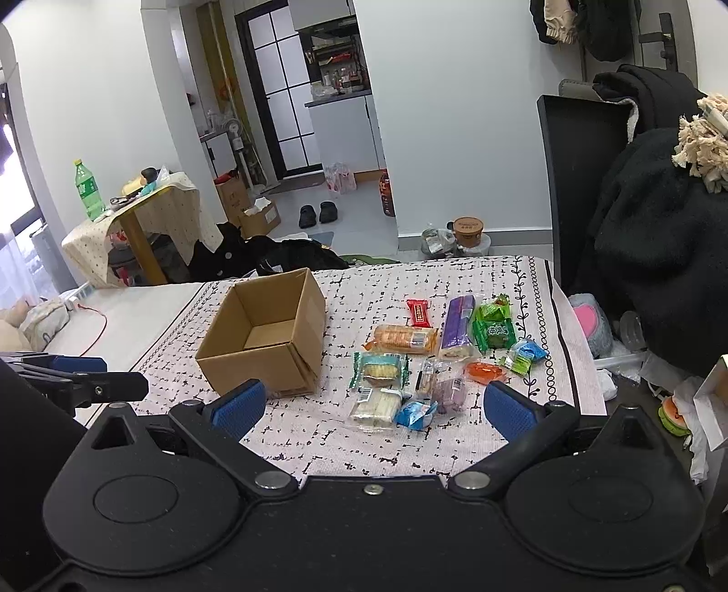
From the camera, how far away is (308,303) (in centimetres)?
50.7

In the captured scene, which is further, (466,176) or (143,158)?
(143,158)

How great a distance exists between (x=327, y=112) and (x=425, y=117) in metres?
1.456

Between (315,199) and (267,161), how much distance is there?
1.092 meters

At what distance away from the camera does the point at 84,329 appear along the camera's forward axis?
0.782 meters

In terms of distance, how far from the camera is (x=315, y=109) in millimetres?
2394

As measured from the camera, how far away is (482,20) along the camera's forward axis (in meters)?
0.950

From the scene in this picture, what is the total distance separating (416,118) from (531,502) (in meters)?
1.485

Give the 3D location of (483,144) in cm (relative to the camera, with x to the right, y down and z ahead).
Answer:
(46.8, -66.3, 129.5)

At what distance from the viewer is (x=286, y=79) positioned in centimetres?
268.7

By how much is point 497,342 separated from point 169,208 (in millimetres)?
1447

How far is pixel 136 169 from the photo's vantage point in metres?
1.559

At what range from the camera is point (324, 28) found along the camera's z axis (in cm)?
209.2

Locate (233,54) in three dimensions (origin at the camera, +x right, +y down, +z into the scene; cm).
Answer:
(-140.7, -244.0, 252.5)

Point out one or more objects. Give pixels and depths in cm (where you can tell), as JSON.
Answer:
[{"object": "purple bar", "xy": [457, 326], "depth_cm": 45.0}, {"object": "small draped table", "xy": [137, 228], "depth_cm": 105.5}, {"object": "pale cake pack", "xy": [376, 405], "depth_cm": 38.8}, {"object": "empty open cardboard box", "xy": [269, 337]}, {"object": "orange biscuit pack", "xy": [404, 338], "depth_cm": 47.8}]

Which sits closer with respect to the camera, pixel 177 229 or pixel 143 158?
pixel 177 229

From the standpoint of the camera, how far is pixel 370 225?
197.3cm

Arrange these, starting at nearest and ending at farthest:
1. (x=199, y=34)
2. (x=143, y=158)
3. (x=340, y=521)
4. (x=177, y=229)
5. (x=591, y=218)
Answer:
(x=340, y=521), (x=591, y=218), (x=177, y=229), (x=143, y=158), (x=199, y=34)
